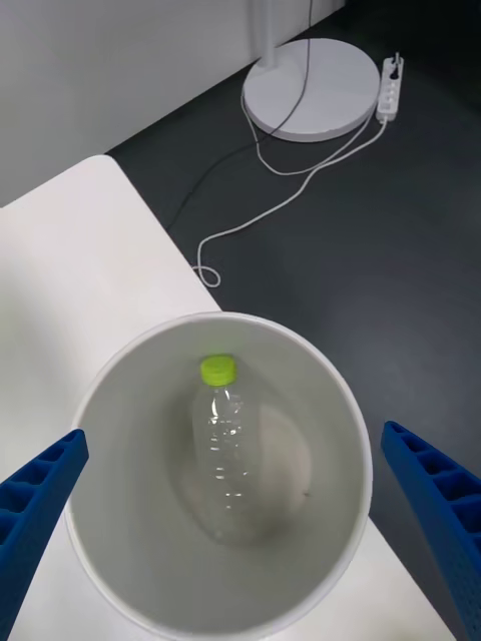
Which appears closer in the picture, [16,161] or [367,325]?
[367,325]

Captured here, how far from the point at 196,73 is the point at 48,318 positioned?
1531 mm

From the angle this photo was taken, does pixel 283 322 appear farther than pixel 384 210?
No

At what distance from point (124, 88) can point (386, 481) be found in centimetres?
167.0

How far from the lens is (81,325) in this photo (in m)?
0.57

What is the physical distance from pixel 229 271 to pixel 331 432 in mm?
1145

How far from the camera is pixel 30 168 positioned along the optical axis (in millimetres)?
1545

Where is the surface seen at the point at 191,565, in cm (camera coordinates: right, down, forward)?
(-3.7, 20.1, 32.4)

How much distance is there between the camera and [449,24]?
1772 millimetres

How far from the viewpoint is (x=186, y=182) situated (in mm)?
1596

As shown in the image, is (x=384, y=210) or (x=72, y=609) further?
(x=384, y=210)

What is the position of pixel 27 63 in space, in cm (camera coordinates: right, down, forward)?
(-67.1, -83.8, 125.1)

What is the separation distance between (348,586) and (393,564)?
0.05 metres

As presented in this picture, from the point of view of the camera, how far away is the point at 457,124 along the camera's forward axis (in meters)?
1.55

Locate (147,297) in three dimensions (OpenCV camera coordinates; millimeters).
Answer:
(-129, -38, 578)

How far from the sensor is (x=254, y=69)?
5.718 ft

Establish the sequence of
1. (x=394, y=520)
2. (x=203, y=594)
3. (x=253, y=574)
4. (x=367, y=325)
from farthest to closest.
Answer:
(x=367, y=325), (x=394, y=520), (x=253, y=574), (x=203, y=594)

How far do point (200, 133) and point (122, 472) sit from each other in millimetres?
1657

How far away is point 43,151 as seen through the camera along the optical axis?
1.53 m

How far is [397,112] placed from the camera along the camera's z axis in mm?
1610

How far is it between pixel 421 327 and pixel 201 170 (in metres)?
1.04

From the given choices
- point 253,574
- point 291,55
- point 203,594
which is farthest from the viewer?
point 291,55

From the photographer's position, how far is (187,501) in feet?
1.46
